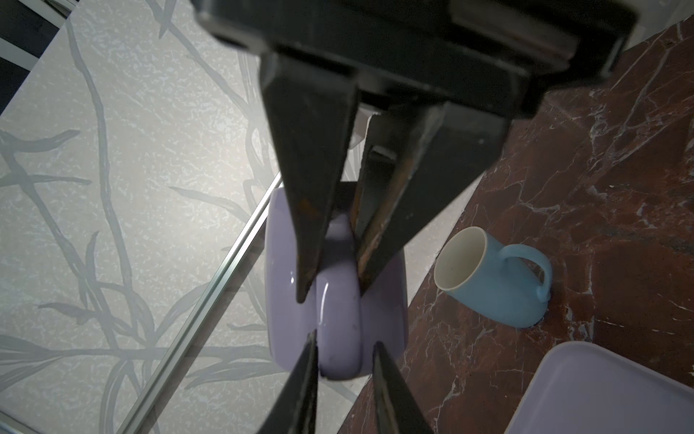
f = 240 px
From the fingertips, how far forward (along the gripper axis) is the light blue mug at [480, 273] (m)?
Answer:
0.138
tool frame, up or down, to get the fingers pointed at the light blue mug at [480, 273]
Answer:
down
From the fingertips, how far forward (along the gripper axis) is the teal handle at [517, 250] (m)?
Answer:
0.133
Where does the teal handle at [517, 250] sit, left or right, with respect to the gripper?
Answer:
right
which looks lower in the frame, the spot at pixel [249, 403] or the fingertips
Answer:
the spot at pixel [249, 403]
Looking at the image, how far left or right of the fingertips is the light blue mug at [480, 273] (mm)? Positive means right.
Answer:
+141
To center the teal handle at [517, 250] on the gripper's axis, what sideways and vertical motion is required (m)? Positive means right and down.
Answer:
[+0.166, +0.047]
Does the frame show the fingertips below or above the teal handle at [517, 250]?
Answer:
below
